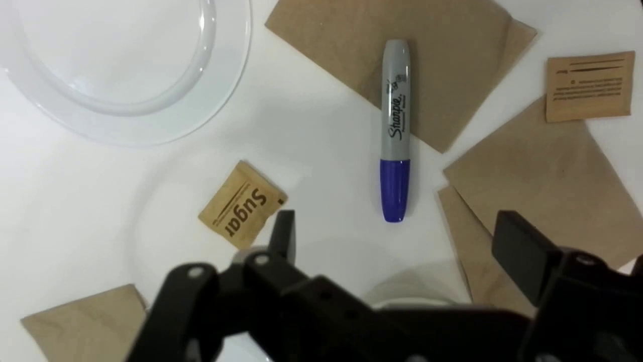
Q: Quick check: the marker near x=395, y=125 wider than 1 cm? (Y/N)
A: Y.
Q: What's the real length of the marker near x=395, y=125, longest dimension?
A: About 13.7 cm.
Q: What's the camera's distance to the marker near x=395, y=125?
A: About 27.3 cm.
